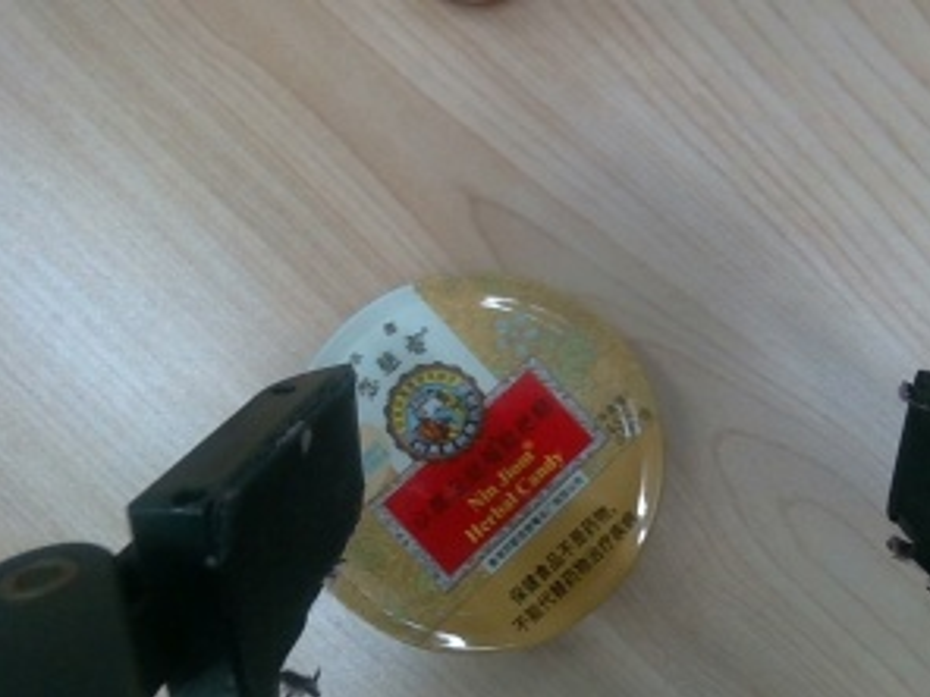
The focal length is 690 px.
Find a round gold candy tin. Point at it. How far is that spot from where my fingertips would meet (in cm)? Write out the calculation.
Where the fingertips would meet: at (612, 416), depth ≈ 11.2 cm
Round gold candy tin: at (510, 422), depth ≈ 12.6 cm
Ahead = object depth - fingertip depth = 12.6 - 11.2 = 1.4 cm
Right of the fingertips ≈ -1.8 cm
Down from the fingertips ≈ 0.2 cm
Distance = sqrt(ahead^2 + right^2 + down^2) = sqrt(1.4^2 + (-1.8)^2 + 0.2^2) = 2.3 cm
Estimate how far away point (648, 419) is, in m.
0.13
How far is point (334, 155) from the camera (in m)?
0.15
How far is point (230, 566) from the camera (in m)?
0.07
